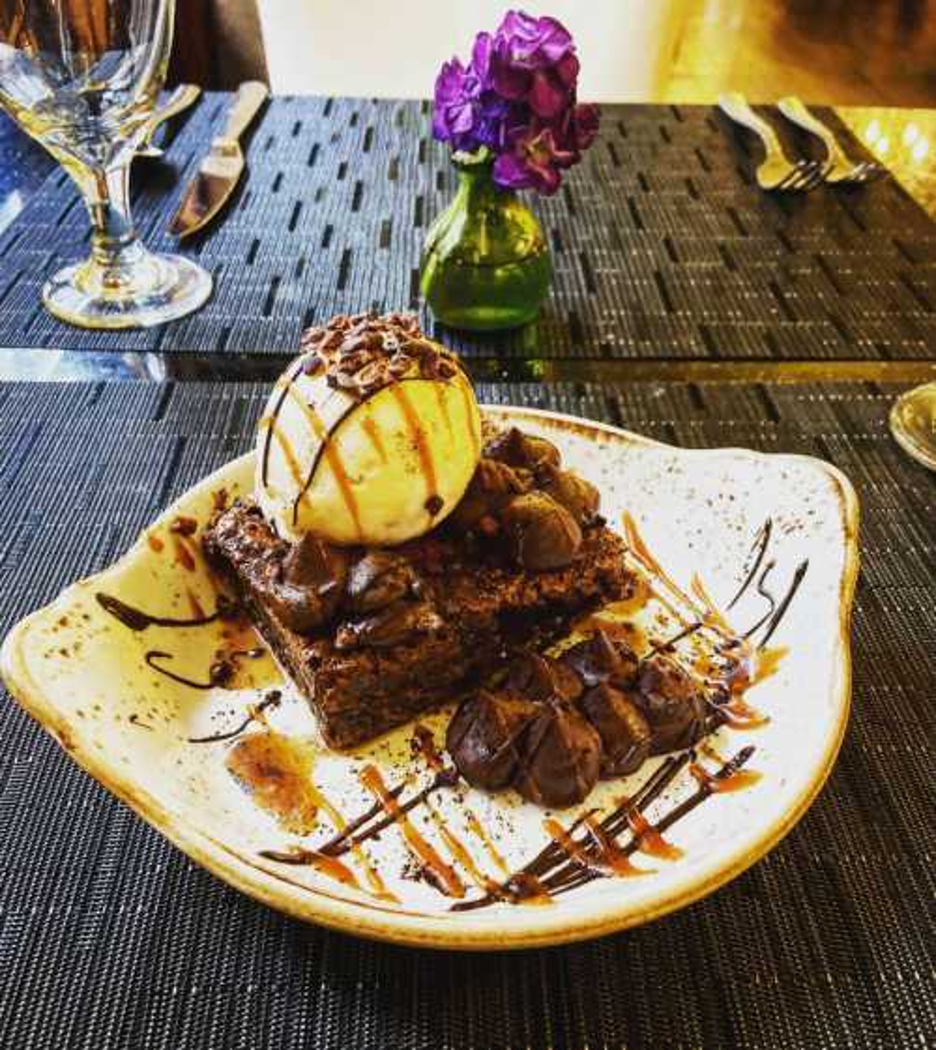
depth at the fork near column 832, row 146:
1009 mm
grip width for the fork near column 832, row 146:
29 mm
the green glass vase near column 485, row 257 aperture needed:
68 mm
